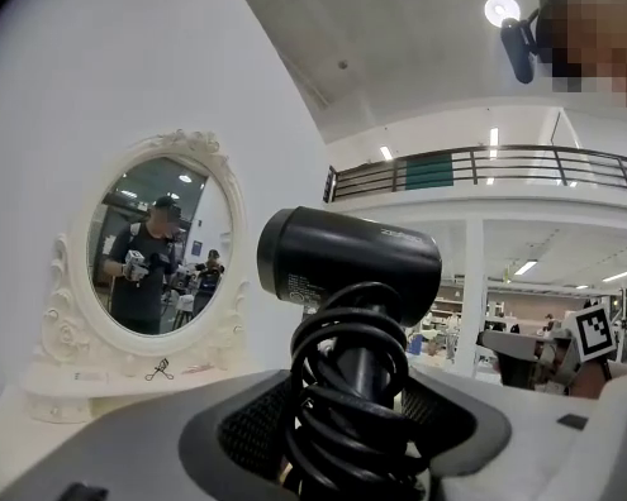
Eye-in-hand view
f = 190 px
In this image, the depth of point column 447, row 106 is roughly 2920 mm.
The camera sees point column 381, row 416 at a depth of 65 mm.
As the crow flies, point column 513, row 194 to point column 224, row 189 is 3034 mm.
